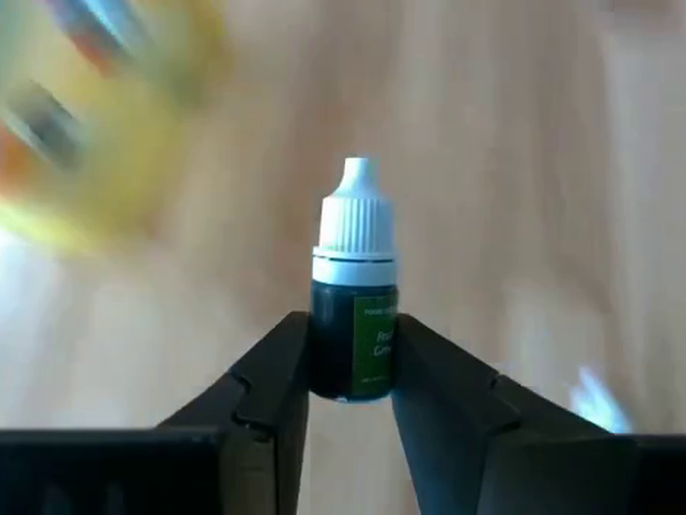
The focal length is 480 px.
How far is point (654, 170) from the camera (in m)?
0.211
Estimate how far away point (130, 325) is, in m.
0.245
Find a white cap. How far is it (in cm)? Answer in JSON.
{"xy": [354, 253], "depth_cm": 9.3}
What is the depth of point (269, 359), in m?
0.079
